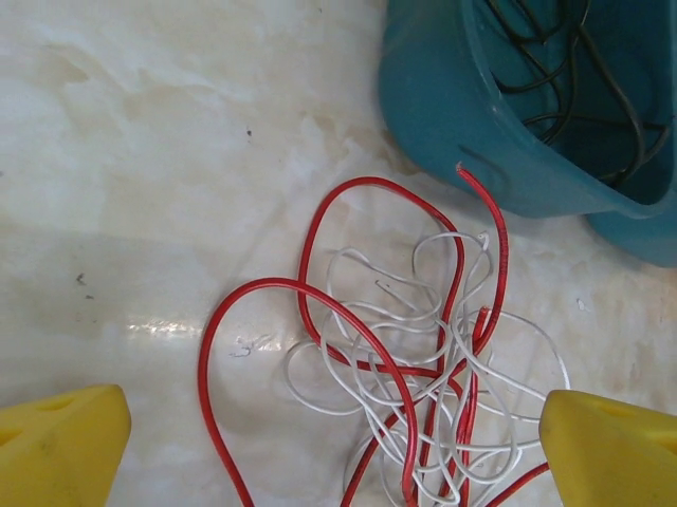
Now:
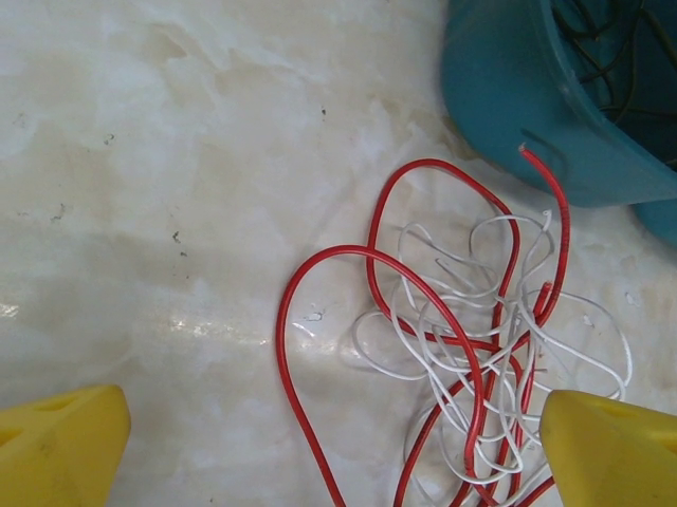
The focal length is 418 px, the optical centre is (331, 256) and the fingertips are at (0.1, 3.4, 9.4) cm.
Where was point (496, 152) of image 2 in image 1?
[437, 168]
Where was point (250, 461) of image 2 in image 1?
out of view
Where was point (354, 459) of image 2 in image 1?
[288, 497]
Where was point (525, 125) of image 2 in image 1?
[462, 141]
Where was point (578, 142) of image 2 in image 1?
[512, 161]
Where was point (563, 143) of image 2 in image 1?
[499, 161]
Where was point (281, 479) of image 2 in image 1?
out of view
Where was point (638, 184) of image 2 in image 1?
[577, 198]
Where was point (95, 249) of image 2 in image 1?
out of view
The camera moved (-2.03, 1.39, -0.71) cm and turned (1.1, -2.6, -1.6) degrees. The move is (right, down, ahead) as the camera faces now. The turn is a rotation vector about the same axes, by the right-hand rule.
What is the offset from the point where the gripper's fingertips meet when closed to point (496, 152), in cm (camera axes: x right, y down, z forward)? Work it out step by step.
Match in image 1: (437, 168)
Lens distortion: small
With the camera's turn undone = (437, 168) rotated by (-1.1, 2.6, 1.6) degrees = (459, 179)
Shift in x = 459 - 496 = -37 px
Pixels from centre = 459 - 331 = 128 px
Depth = (focal length * move right - pixels from centre * move ahead) / shift = (418 * (-2.03) - 128 * (-0.71)) / (-37) = (-848.54 - (-90.88)) / (-37) = -757.66 / (-37) = 20.5 cm
Right of the camera = (x - centre x) * depth / focal length = (496 - 331) * 20.5 / 418 = 8.1 cm
Down from the camera = (y - centre y) * depth / focal length = (152 - 256) * 20.5 / 418 = -5.1 cm
Offset = (right, down, depth) - fingertips = (8.1, -5.1, 20.5) - (0.1, 3.4, 9.4) = (8.0, -8.5, 11.1) cm
Between the fingers? no
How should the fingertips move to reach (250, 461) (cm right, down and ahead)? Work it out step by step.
Match in image 1: out of view, so can't triangulate
Estimated depth ~ 14.0 cm
Right of the camera = (x - centre x) * depth / focal length = (250 - 331) * 14.0 / 418 = -2.7 cm
Down from the camera = (y - centre y) * depth / focal length = (461 - 256) * 14.0 / 418 = 6.9 cm
Offset = (right, down, depth) - fingertips = (-2.7, 6.9, 14.0) - (0.1, 3.4, 9.4) = (-2.8, 3.5, 4.6) cm
Between the fingers? no
